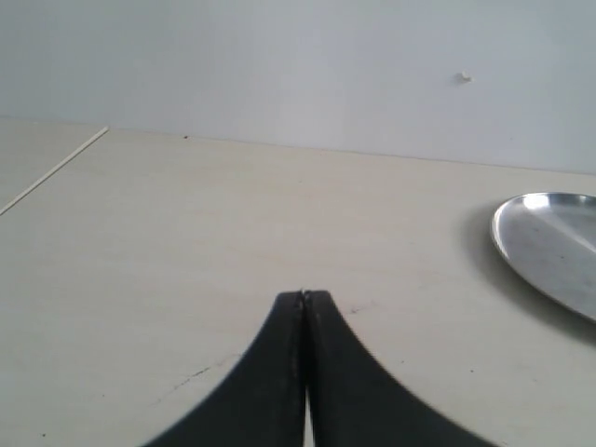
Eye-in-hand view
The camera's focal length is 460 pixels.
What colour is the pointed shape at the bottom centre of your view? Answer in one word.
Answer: Black
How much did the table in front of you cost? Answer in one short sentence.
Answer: I can't tell the table's price from a photo.
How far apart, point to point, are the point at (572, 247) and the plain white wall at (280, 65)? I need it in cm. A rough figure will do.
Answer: It's about 42 cm.
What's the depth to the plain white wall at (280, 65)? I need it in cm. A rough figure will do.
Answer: Depth: 63 cm.
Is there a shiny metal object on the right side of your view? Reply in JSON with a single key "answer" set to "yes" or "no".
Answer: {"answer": "yes"}
